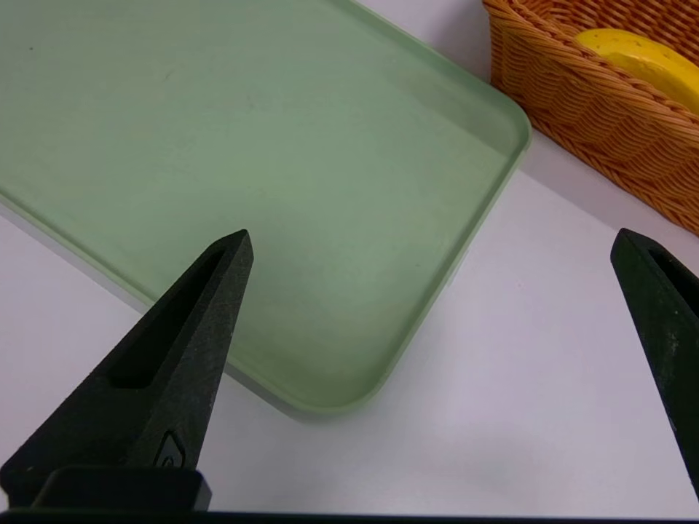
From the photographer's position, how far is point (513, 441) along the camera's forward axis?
0.242 metres

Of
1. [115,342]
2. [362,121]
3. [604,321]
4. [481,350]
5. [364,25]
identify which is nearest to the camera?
[115,342]

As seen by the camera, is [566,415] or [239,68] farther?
[239,68]

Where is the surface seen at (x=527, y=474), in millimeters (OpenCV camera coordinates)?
(92, 110, 235)

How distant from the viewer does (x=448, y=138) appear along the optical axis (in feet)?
1.076

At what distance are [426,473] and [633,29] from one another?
391mm

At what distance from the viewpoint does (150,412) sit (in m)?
0.069

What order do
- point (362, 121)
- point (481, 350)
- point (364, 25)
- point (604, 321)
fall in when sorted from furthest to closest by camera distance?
point (364, 25) > point (362, 121) > point (604, 321) > point (481, 350)

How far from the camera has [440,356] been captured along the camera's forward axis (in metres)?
0.258

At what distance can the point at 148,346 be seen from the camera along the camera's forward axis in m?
0.084

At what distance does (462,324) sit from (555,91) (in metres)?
0.171

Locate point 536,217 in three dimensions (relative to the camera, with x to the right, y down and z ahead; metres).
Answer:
(0.128, -0.031, 0.312)

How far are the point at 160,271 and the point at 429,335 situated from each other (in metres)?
0.148

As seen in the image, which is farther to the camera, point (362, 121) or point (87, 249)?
point (362, 121)

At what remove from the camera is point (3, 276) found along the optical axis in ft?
0.799

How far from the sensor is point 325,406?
0.236m

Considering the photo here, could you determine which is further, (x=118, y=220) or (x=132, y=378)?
(x=118, y=220)

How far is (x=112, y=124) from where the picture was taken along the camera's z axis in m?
0.291

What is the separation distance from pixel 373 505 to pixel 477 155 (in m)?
0.230

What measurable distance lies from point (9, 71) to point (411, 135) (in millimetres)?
247

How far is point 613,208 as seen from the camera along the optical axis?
32.8 centimetres

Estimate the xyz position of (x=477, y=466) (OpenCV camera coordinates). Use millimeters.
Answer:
(65, 104, 234)

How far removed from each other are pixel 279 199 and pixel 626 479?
0.819 feet
